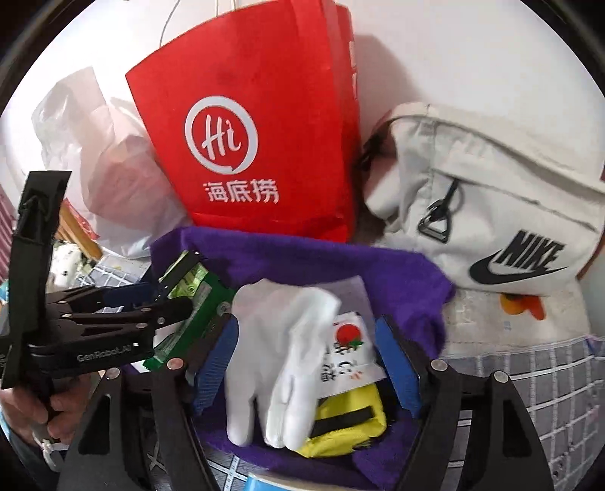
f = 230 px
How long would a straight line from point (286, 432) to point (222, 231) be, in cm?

23.7

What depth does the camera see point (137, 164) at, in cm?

25.1

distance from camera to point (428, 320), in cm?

17.2

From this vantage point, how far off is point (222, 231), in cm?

28.1

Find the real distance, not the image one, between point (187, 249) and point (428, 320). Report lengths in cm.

29.9

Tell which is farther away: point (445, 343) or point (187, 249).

point (187, 249)

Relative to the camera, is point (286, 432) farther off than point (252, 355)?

no

